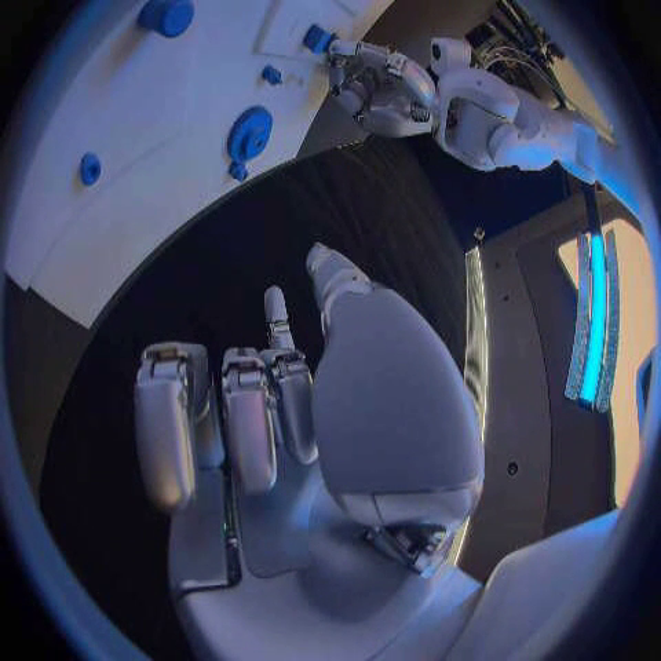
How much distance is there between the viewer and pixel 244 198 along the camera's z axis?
249 mm

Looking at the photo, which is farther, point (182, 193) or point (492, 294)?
point (492, 294)

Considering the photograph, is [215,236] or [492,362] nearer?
[215,236]

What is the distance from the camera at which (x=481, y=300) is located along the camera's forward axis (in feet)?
6.185

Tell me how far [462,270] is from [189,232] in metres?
2.875

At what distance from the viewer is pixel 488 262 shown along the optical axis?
1938mm

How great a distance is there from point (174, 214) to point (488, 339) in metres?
2.507

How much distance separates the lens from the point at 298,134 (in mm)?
235

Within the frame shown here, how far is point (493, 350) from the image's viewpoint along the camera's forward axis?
5.059 ft

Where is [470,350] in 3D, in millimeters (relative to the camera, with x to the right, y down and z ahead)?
(1691, 201, 1804)

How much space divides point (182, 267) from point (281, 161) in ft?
0.697

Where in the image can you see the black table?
(192, 288)

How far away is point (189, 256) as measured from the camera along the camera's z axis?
19.6 cm

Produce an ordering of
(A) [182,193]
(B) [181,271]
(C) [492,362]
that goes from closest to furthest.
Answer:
(A) [182,193], (B) [181,271], (C) [492,362]

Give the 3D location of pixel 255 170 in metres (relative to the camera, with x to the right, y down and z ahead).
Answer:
(-0.104, -0.187, 0.225)

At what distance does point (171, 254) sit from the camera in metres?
0.177

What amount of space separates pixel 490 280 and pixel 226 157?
2.826 m

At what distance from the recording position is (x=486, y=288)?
186.6 cm
